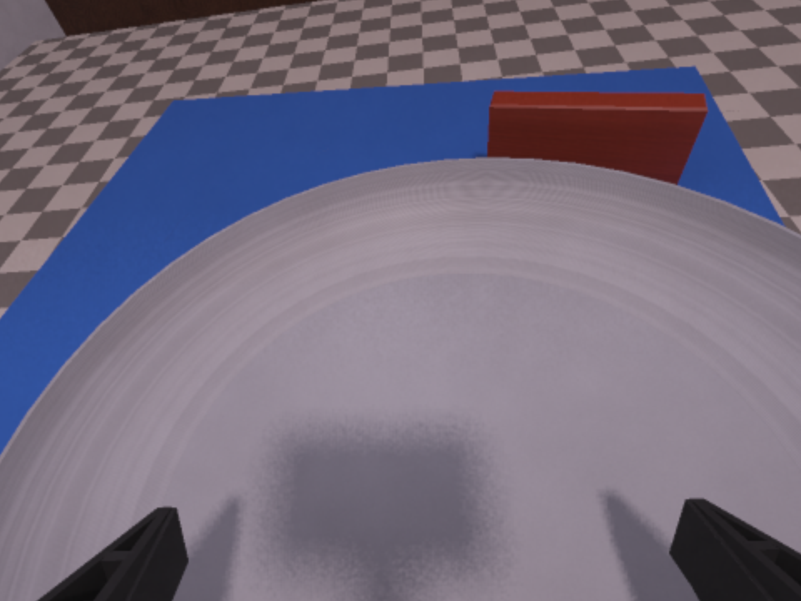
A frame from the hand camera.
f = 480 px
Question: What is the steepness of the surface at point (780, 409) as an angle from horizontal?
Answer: 27°

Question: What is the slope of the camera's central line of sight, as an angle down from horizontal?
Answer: 49°

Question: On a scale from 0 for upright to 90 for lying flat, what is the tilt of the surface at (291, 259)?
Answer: 53°

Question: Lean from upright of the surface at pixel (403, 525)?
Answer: 90°

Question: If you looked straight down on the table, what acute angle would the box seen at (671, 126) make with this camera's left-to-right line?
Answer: 15°

